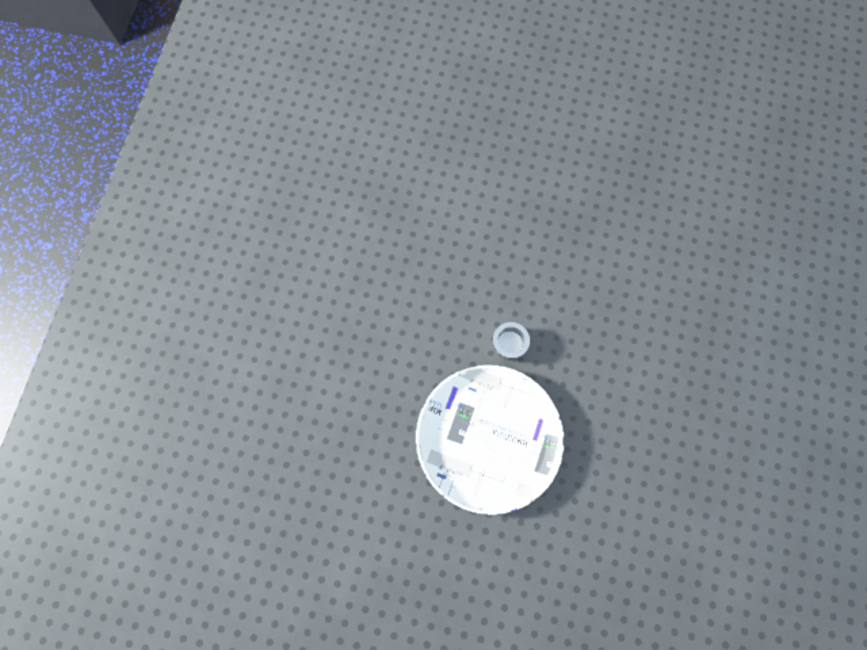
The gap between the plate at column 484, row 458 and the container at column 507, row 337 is 0.4 in.
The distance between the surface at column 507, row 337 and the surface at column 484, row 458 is 4.7 in.
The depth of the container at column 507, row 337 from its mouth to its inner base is 0.5 in.
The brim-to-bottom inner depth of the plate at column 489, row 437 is 0.4 in.
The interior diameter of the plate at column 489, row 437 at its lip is 5.3 in.
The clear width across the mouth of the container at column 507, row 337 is 1.0 in.
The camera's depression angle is 74 deg.
